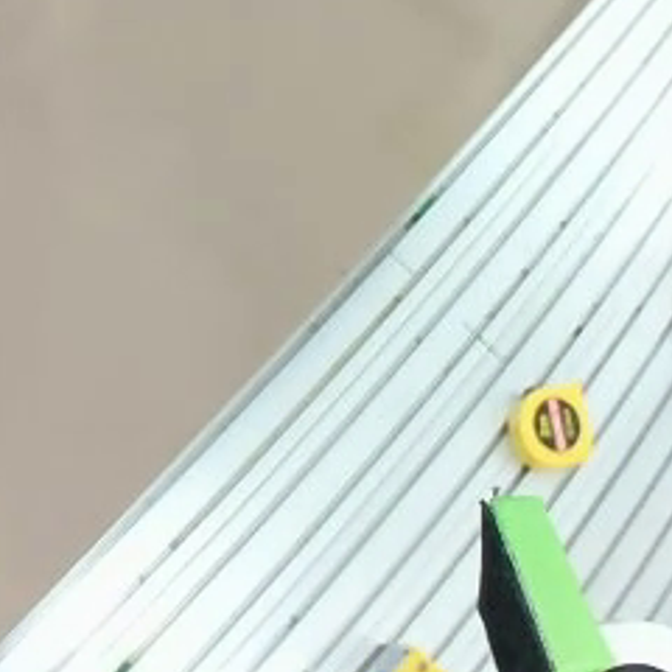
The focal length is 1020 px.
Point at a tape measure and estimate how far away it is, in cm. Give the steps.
Location: (550, 424)
Endpoints: (550, 387), (550, 469)
Apparent size = 469 - 387 = 82 px
Actual size ~ 5.8 cm
Distance from the camera = focal length * actual size / apparent size = 1020 * 5.8 / 82 = 72.1 cm
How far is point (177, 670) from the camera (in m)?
0.606
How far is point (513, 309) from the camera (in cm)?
73.3
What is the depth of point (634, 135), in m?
0.810
